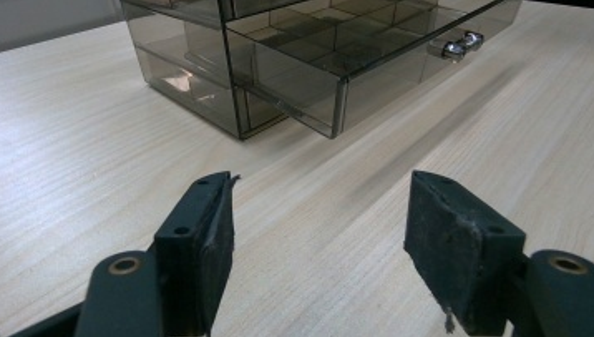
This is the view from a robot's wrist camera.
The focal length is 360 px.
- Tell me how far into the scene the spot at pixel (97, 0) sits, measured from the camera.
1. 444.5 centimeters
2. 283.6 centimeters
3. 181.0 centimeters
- 3
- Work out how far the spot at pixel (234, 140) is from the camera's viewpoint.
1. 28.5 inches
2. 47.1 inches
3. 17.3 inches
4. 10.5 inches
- 4
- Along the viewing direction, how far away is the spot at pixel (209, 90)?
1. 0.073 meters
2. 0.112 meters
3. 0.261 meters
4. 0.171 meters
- 3
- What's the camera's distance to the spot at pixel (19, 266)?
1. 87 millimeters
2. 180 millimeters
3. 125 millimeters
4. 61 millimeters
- 2
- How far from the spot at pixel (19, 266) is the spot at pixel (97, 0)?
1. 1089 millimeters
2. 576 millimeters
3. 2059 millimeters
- 3
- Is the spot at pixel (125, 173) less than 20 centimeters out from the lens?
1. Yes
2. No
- 2
